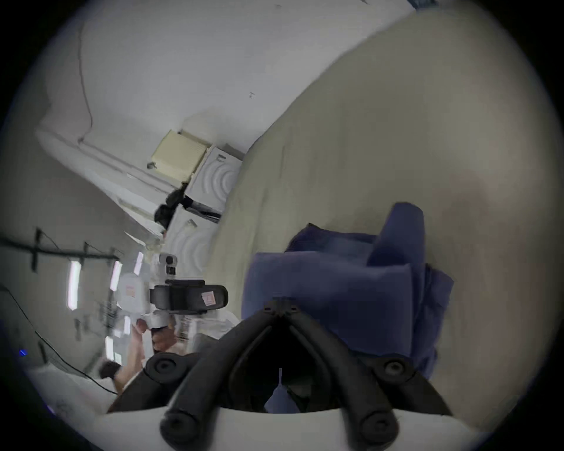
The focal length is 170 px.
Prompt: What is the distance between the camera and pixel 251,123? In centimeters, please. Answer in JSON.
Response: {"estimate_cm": 117.0}

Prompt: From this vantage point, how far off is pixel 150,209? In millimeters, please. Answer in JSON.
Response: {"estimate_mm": 1897}

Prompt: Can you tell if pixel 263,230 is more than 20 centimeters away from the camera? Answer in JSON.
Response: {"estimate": true}

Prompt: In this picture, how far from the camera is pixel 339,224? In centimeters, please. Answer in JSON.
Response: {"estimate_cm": 18.8}

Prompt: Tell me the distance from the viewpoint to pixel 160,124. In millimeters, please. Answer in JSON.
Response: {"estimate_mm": 1214}

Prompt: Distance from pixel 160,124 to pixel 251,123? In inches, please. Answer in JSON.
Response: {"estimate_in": 41.0}

